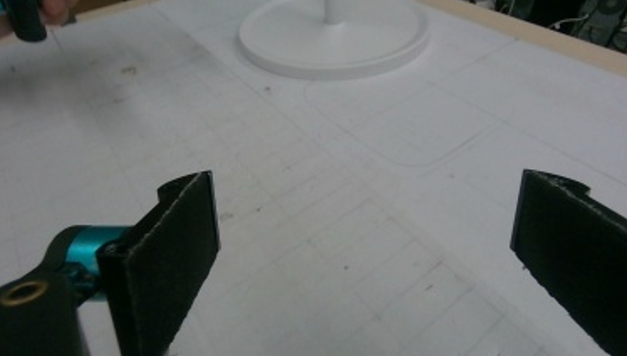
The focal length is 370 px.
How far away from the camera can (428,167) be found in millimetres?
246

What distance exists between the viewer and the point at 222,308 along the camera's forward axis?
188mm

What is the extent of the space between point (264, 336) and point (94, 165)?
191mm

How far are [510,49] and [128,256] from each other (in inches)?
15.39

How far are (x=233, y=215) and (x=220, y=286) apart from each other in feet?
0.157

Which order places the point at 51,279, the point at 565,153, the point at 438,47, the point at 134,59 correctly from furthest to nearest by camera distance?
the point at 134,59
the point at 438,47
the point at 565,153
the point at 51,279

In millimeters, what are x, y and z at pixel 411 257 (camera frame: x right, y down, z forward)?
(54, 44, 199)

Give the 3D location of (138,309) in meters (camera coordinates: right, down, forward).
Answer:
(-0.031, 0.024, 0.066)

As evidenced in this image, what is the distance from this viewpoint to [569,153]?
9.62 inches

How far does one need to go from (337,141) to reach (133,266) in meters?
0.217

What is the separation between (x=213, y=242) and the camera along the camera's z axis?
9.9 cm

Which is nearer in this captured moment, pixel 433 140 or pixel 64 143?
pixel 433 140

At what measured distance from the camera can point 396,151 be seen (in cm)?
25.9

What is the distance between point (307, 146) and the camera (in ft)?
0.888

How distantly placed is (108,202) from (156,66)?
18.6 cm

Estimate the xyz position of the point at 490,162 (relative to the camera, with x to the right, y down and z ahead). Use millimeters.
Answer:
(121, -11, 245)

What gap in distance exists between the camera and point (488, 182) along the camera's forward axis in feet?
0.764

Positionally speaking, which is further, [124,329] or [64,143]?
[64,143]

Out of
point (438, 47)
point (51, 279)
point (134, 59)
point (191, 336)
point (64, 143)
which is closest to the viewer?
point (51, 279)

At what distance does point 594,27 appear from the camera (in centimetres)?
133.1

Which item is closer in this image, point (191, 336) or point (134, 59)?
point (191, 336)

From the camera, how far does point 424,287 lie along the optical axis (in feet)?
0.611

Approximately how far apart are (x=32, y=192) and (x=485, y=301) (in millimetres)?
298
